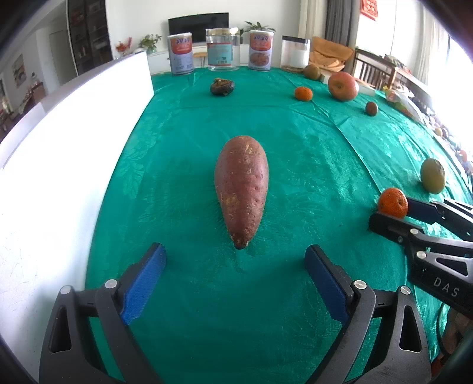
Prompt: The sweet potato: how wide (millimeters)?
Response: about 32 mm

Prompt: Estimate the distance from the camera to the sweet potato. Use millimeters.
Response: about 109 mm

